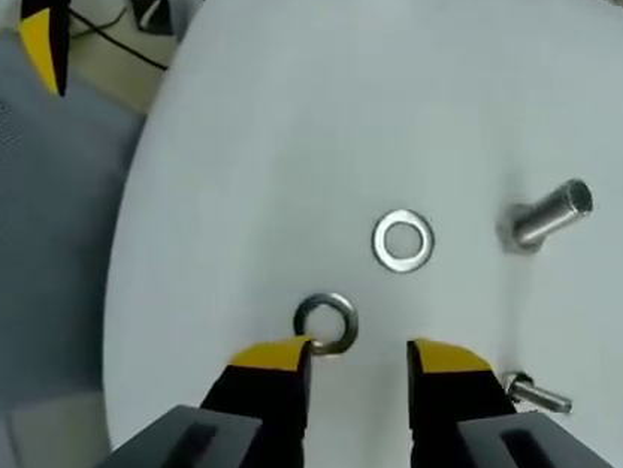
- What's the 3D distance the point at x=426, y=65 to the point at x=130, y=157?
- The distance is about 9.3 in.
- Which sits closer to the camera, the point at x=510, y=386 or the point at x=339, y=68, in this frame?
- The closer one is the point at x=510, y=386.
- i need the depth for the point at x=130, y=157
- I'd say 8.5 in.
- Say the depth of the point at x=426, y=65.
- Somewhere near 7.7 in.
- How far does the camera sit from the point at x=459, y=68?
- It's about 7.6 in away.
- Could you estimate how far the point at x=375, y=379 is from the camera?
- About 6.1 in from the camera.
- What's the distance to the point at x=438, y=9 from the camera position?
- Approximately 8.3 in.
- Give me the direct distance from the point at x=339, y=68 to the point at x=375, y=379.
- Roughly 8.0 in.
